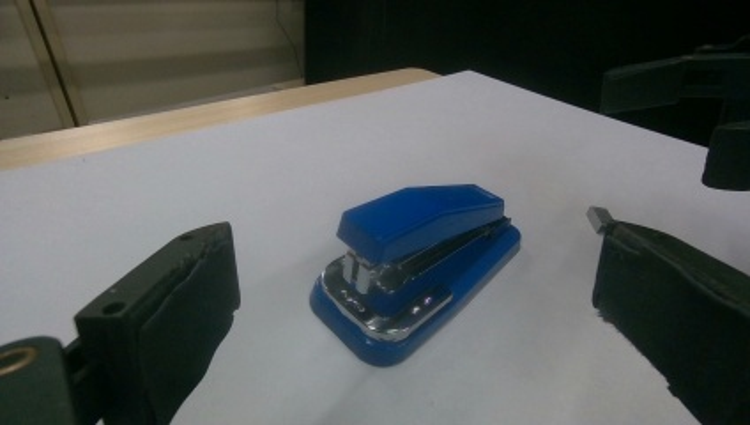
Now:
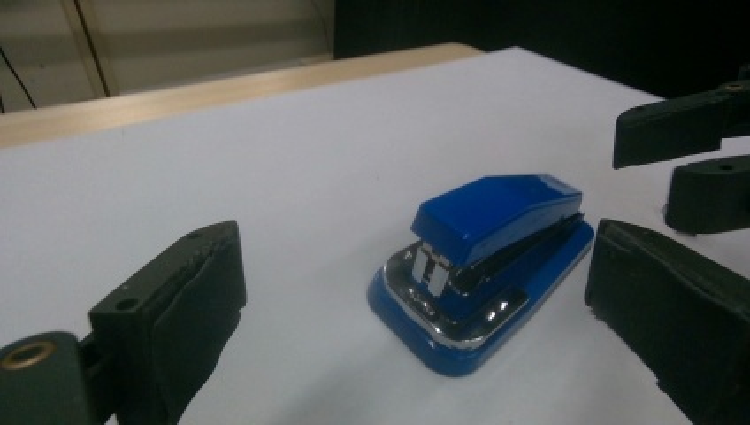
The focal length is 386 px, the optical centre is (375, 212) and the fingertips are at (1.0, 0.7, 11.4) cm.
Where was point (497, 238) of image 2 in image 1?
[412, 239]
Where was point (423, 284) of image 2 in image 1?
[352, 284]
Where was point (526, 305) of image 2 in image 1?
[450, 301]
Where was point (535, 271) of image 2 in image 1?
[461, 271]
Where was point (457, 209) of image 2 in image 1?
[375, 215]
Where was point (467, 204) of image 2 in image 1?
[385, 211]
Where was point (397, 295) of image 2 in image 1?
[334, 297]
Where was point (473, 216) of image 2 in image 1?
[388, 221]
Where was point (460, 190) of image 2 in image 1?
[382, 199]
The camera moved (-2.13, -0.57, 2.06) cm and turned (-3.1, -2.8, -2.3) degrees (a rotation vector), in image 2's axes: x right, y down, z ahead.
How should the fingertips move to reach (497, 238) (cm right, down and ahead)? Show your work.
In image 1: (412, 239)
Lens distortion: small
Corrected for the turn = (412, 239) rotated by (3.1, 2.8, 2.3) degrees = (430, 220)
Parallax in x = 430 − 497 = -67 px
Pixels from centre = 430 − 375 = 55 px
Depth = (focal length × move right − pixels from centre × move ahead) ÷ parallax = (386 × (-2.13) − 55 × 2.06) ÷ (-67) = (-822.18 − 113.3) ÷ (-67) = -935.48 ÷ (-67) = 14.0 cm
Right of the camera = (x − centre x) × depth ÷ focal length = (497 − 375) × 14.0 ÷ 386 = 4.4 cm
Down from the camera = (y − centre y) × depth ÷ focal length = (238 − 212) × 14.0 ÷ 386 = 0.9 cm
Offset = (right, down, depth) − fingertips = (4.4, 0.9, 14.0) − (1.0, 0.7, 11.4) = (3.4, 0.2, 2.6) cm
Between the fingers? no
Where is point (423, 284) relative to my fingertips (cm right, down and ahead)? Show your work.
In image 1: (352, 284)
Lens distortion: small
Corrected for the turn = (352, 284) rotated by (3.1, 2.8, 2.3) degrees = (369, 262)
Parallax in x = 369 − 423 = -54 px
Pixels from centre = 369 − 375 = -6 px
Depth = (focal length × move right − pixels from centre × move ahead) ÷ parallax = (386 × (-2.13) − (-6) × 2.06) ÷ (-54) = (-822.18 − (-12.36)) ÷ (-54) = -809.82 ÷ (-54) = 15.0 cm
Right of the camera = (x − centre x) × depth ÷ focal length = (423 − 375) × 15.0 ÷ 386 = 1.9 cm
Down from the camera = (y − centre y) × depth ÷ focal length = (284 − 212) × 15.0 ÷ 386 = 2.8 cm
Offset = (right, down, depth) − fingertips = (1.9, 2.8, 15.0) − (1.0, 0.7, 11.4) = (0.9, 2.1, 3.6) cm
Between the fingers? no
